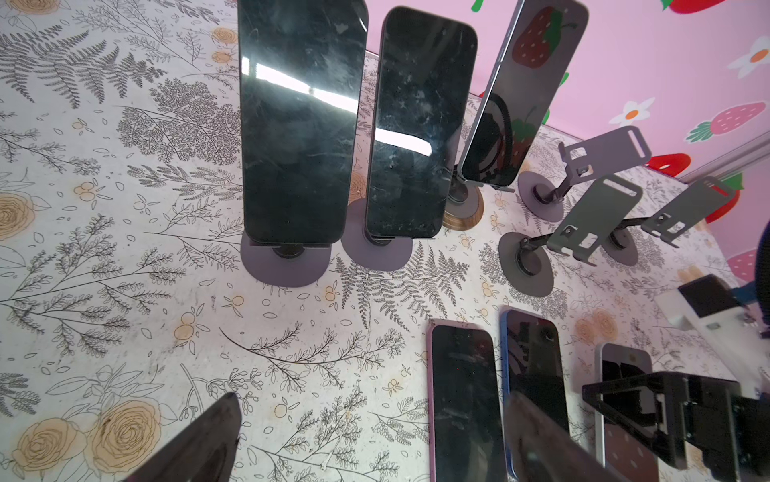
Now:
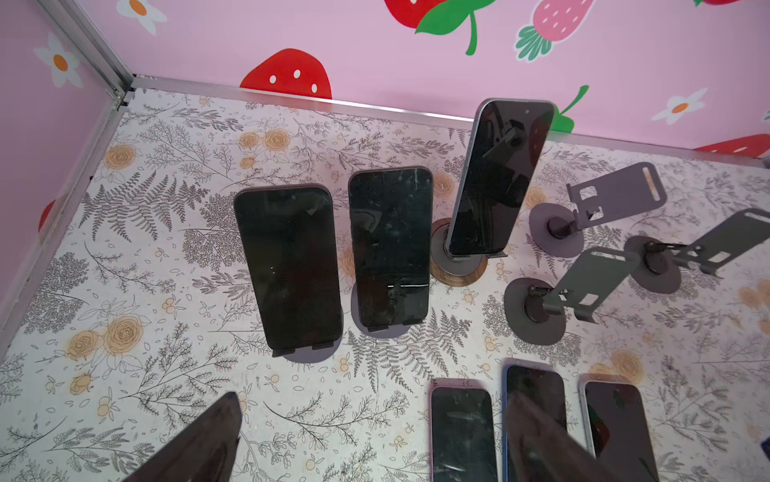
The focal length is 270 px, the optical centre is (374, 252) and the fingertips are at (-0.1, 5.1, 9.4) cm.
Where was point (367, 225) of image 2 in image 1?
[398, 85]
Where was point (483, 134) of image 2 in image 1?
[528, 15]
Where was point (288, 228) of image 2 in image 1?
[308, 47]
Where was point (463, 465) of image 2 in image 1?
[465, 411]
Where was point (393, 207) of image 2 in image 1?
[429, 70]
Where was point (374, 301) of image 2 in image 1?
[386, 199]
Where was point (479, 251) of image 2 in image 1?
[489, 179]
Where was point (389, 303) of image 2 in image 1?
[402, 206]
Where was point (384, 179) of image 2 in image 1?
[427, 28]
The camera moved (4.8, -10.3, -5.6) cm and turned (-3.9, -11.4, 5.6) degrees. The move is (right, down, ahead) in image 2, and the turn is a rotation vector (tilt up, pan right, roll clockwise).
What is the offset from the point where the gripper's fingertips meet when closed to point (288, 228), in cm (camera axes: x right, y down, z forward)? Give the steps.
In image 1: (308, 47)
Lens distortion: small
With the camera's turn undone = (308, 47) rotated by (3.9, 11.4, -5.6) degrees = (340, 30)
Shift in y = 30 - 228 = -198 px
Pixels from centre = 30 - 252 = -222 px
Depth = (focal length * move down - pixels from centre * move ahead) / shift = (270 * (-10.3) - (-222) * (-5.6)) / (-198) = (-2781 - 1243.2) / (-198) = -4024.2 / (-198) = 20.3 cm
Right of the camera = (x - centre x) * depth / focal length = (288 - 374) * 20.3 / 270 = -6.5 cm
Down from the camera = (y - centre y) * depth / focal length = (228 - 252) * 20.3 / 270 = -1.8 cm
From the fingertips = (right, down, depth) - fingertips = (-6.5, -1.8, 20.3) - (-0.1, 5.1, 9.4) = (-6.4, -6.9, 10.9) cm
Is that point where the fingertips would close? no
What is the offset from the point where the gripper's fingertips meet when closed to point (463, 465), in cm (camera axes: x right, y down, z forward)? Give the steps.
In image 1: (465, 411)
Lens distortion: small
With the camera's turn undone = (465, 411) rotated by (3.9, 11.4, -5.6) degrees = (541, 388)
Shift in x = 541 - 463 = 78 px
Pixels from centre = 541 - 374 = 167 px
Depth = (focal length * move right - pixels from centre * move ahead) / shift = (270 * 4.8 - 167 * (-5.6)) / 78 = (1296 - (-935.2)) / 78 = 2231.2 / 78 = 28.6 cm
Right of the camera: about 9.5 cm
Down from the camera: about 21.0 cm
From the fingertips = (right, down, depth) - fingertips = (9.5, 21.0, 28.6) - (-0.1, 5.1, 9.4) = (9.6, 15.9, 19.2) cm
Is that point where the fingertips would close? no
